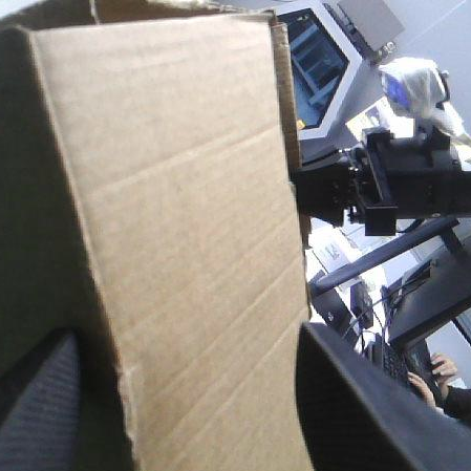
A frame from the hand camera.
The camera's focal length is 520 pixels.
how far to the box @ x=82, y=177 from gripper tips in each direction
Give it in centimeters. To get to the box: 2.3 cm left, 4.4 cm up and 0.2 cm forward.
